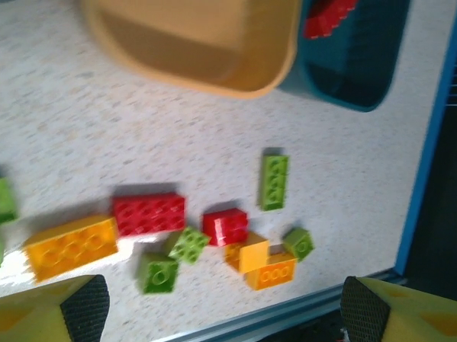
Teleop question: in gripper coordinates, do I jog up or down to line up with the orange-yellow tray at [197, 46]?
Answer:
Up.
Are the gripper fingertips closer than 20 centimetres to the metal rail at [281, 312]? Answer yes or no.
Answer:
No.
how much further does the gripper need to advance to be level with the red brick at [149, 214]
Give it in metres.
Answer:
About 0.145 metres.
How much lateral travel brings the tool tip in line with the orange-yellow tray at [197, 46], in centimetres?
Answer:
Left: 2.5 centimetres.
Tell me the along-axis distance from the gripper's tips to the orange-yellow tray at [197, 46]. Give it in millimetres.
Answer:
About 222 millimetres.
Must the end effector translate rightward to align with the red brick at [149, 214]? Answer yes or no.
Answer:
No.
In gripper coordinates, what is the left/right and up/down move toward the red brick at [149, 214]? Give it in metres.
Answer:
Left: 0.065 metres / down: 0.066 metres.
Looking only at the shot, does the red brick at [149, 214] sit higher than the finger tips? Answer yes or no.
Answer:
Yes.
